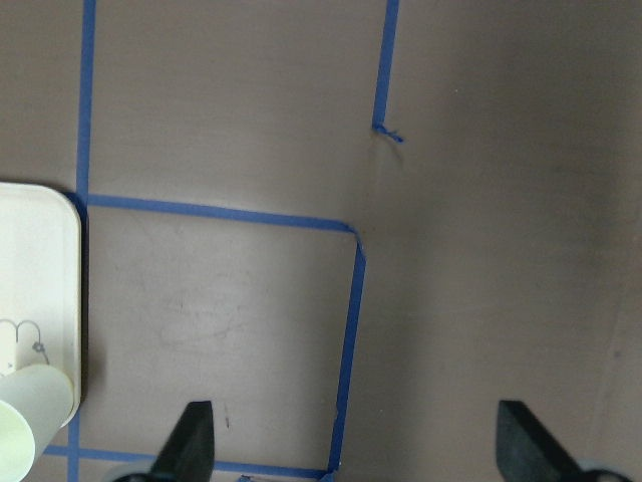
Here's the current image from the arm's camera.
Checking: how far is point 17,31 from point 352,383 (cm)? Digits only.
40.4
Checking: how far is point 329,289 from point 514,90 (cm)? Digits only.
22.7
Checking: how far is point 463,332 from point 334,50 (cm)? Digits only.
26.7
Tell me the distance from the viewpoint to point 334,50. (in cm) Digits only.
37.4
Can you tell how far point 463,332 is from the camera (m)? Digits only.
0.418
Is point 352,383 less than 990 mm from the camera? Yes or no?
yes
